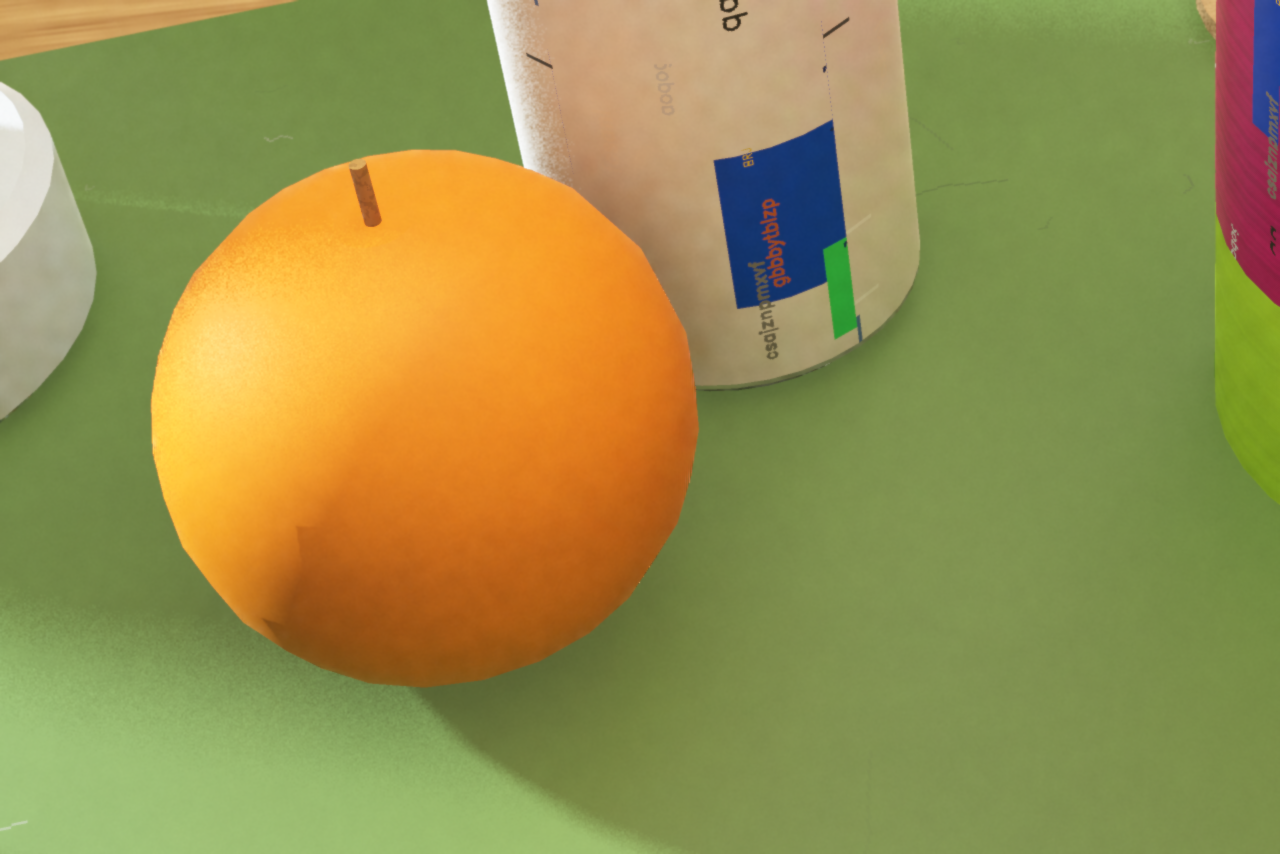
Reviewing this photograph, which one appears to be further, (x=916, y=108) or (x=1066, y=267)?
(x=916, y=108)

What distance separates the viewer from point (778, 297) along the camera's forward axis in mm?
419

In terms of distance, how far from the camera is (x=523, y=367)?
0.349 m

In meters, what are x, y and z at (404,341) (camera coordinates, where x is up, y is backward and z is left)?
(0.012, -0.348, 0.032)

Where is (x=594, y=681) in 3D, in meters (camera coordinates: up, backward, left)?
(-0.039, -0.392, 0.007)

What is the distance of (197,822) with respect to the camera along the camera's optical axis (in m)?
0.383

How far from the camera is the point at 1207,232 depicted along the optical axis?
1.475ft

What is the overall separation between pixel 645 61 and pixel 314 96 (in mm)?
152

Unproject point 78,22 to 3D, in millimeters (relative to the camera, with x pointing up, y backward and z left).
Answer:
(90, -564, 125)

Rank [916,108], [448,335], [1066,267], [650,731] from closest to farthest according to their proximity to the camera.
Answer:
[448,335]
[650,731]
[1066,267]
[916,108]

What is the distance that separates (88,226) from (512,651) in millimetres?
177

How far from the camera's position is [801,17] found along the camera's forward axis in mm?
387

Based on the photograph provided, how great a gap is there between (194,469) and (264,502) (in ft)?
0.046

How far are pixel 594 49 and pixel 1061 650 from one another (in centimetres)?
11.6

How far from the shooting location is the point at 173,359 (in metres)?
0.367

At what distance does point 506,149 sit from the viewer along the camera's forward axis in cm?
49.9

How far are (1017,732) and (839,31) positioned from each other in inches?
4.37

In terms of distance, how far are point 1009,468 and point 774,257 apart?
5.1 cm

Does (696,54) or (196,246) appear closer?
(696,54)

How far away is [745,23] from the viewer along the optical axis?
384mm

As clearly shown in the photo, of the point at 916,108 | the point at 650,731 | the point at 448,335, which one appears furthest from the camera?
the point at 916,108

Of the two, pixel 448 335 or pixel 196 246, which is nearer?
pixel 448 335

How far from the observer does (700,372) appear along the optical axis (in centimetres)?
43.0
